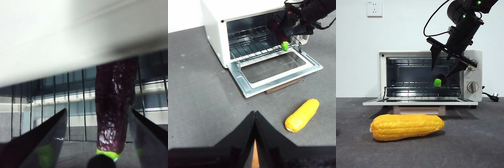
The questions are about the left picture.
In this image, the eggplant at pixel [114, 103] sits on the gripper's right.
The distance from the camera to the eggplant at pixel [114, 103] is 14 cm.
